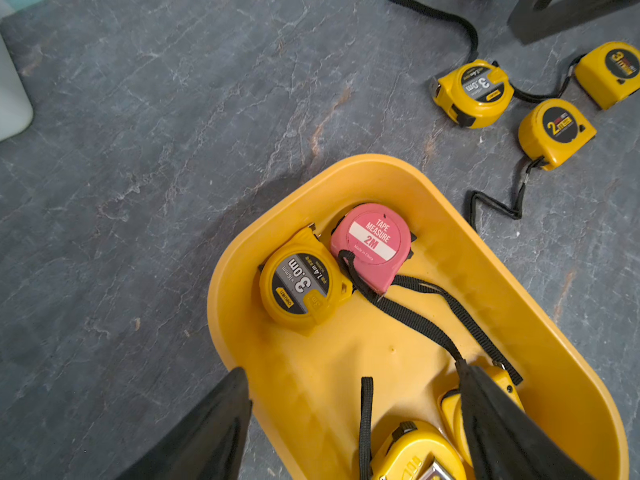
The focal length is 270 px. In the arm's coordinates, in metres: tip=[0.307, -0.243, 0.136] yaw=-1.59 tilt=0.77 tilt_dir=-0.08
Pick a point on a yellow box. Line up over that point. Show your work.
Yellow box: pixel (546, 332)
Going straight down, the gripper lands at: (342, 350)
Error right in the picture: about 0.123 m
Error up in the picture: about 0.012 m
Picture right, in the arm's axes = (cos(yaw), sin(yaw)) = (cos(-1.59), sin(-1.59)) = (-0.019, -1.000)
Picture up, in the arm's axes = (-sin(yaw), cos(yaw)) = (1.000, -0.019)
Move = error right * picture right + error up * picture up = 0.123 * (-0.019, -1.000) + 0.012 * (1.000, -0.019) = (0.010, -0.123) m
Goal = tip + move = (0.307, -0.243) + (0.010, -0.123) = (0.317, -0.366) m
Length of the move = sqrt(0.010^2 + (-0.123)^2) = 0.123 m
Lined up before moving (within 0.02 m)? 0.123 >= 0.02, so no
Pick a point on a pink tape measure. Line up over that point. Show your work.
Pink tape measure: pixel (373, 245)
Going straight down, the gripper lands at: (342, 350)
Error right in the picture: about 0.022 m
Error up in the picture: about 0.071 m
Picture right, in the arm's axes = (cos(yaw), sin(yaw)) = (cos(-1.59), sin(-1.59)) = (-0.019, -1.000)
Picture up, in the arm's axes = (-sin(yaw), cos(yaw)) = (1.000, -0.019)
Move = error right * picture right + error up * picture up = 0.022 * (-0.019, -1.000) + 0.071 * (1.000, -0.019) = (0.071, -0.023) m
Goal = tip + move = (0.307, -0.243) + (0.071, -0.023) = (0.378, -0.266) m
Length of the move = sqrt(0.071^2 + (-0.023)^2) = 0.075 m
Lined up before moving (within 0.02 m)? 0.075 >= 0.02, so no
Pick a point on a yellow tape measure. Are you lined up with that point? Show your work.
Yellow tape measure: pixel (302, 286)
Going straight down, the gripper lands at: (342, 350)
Error right in the picture: about -0.030 m
Error up in the picture: about 0.041 m
Picture right, in the arm's axes = (cos(yaw), sin(yaw)) = (cos(-1.59), sin(-1.59)) = (-0.019, -1.000)
Picture up, in the arm's axes = (-sin(yaw), cos(yaw)) = (1.000, -0.019)
Move = error right * picture right + error up * picture up = -0.030 * (-0.019, -1.000) + 0.041 * (1.000, -0.019) = (0.042, 0.029) m
Goal = tip + move = (0.307, -0.243) + (0.042, 0.029) = (0.349, -0.214) m
Length of the move = sqrt(0.042^2 + 0.029^2) = 0.051 m
Lined up (within 0.02 m)? 0.051 >= 0.02, so no
